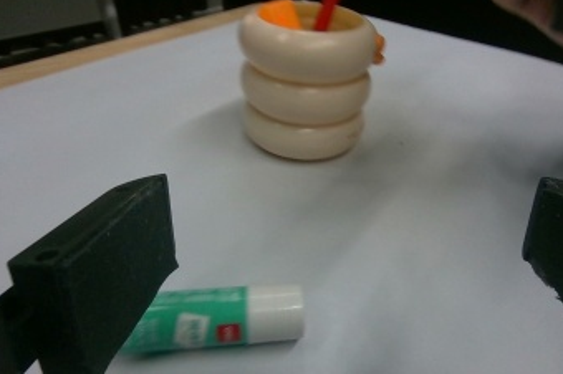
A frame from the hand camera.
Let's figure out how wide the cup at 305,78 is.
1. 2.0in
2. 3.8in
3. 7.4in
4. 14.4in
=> 2. 3.8in
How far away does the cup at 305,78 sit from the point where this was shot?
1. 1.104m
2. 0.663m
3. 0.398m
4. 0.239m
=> 4. 0.239m
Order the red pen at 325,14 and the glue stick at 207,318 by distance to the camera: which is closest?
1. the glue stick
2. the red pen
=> 1. the glue stick
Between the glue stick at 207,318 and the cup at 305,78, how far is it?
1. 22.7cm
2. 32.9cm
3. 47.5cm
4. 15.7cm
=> 4. 15.7cm
